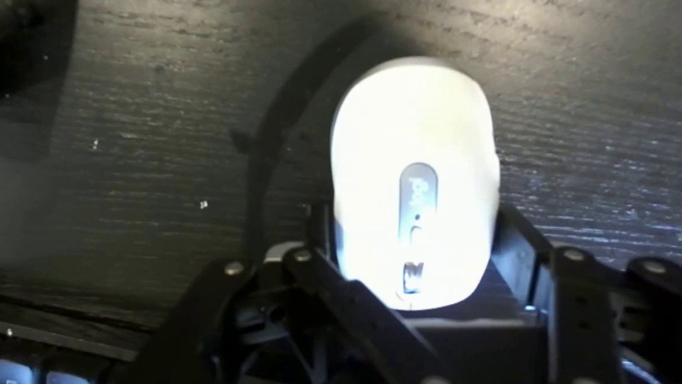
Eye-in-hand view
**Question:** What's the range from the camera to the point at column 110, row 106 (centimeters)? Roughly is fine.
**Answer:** Approximately 18 cm

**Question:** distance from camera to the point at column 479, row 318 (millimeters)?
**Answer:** Approximately 189 mm

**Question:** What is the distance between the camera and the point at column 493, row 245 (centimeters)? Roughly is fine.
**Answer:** Approximately 17 cm

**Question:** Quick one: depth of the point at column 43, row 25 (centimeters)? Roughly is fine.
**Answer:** Approximately 18 cm

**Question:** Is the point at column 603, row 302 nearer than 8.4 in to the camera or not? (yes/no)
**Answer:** Yes

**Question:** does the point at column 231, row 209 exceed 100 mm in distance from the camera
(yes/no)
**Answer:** Yes

